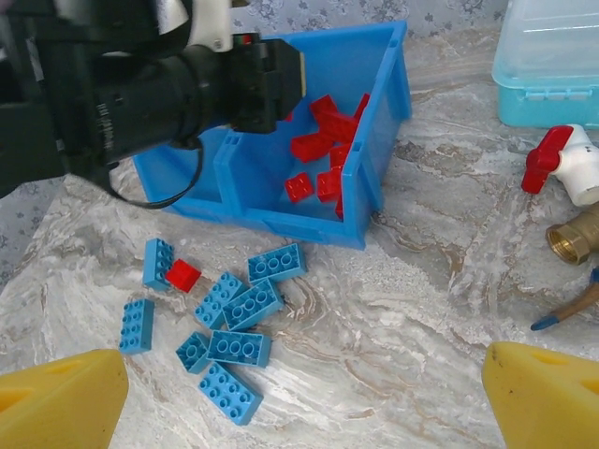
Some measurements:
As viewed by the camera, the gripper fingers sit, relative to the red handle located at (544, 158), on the left.
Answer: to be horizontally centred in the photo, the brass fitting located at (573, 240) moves left.
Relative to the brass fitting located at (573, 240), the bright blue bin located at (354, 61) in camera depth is farther.
